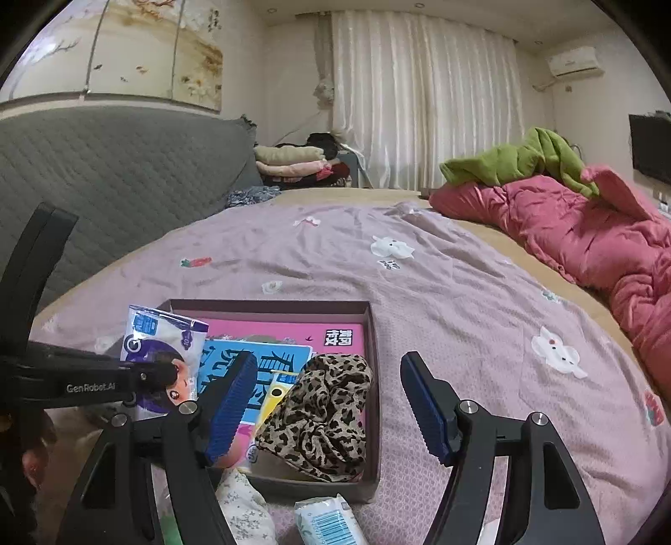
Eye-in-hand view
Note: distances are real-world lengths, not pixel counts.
dist the point at column 266, row 349 to the point at column 329, row 78	292.0cm
the point at column 223, row 353 camera distance	27.3cm
the point at column 402, row 203 ↔ the point at column 494, row 173 distance	37.8cm
